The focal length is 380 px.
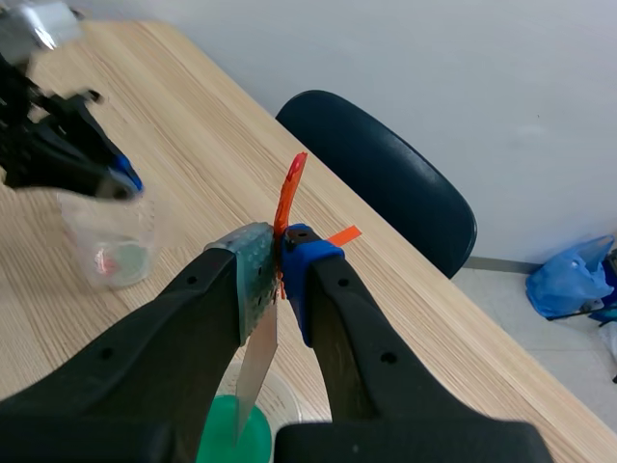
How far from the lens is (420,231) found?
2.061ft

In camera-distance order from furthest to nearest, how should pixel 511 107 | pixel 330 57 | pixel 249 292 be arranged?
pixel 511 107 > pixel 330 57 > pixel 249 292

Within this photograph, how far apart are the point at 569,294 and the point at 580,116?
0.855 m

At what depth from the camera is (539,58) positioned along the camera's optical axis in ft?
3.326

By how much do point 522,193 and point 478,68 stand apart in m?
0.624

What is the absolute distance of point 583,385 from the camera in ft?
5.182

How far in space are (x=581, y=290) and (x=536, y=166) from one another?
0.687 meters

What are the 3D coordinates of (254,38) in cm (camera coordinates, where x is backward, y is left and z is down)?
(-87.2, 13.7, -44.5)

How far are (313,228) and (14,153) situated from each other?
37.0 cm

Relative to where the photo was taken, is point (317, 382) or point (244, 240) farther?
point (317, 382)

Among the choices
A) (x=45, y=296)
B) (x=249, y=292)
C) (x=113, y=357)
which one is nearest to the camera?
(x=113, y=357)

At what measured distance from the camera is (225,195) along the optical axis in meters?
0.541

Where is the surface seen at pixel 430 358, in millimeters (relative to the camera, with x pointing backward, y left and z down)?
(-474, -147, 163)

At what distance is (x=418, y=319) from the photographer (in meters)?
0.510

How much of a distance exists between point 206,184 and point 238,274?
1.528 ft

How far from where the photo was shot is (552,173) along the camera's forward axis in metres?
1.371

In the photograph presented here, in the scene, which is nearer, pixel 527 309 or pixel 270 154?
pixel 270 154

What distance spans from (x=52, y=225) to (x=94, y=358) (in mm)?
439

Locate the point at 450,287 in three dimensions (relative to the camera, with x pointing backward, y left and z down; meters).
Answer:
(-0.574, -0.208, 0.089)

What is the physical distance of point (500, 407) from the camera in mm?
461

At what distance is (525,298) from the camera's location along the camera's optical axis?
5.945ft

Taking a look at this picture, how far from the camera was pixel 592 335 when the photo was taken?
1.804 metres

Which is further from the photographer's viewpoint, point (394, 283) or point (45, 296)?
point (394, 283)
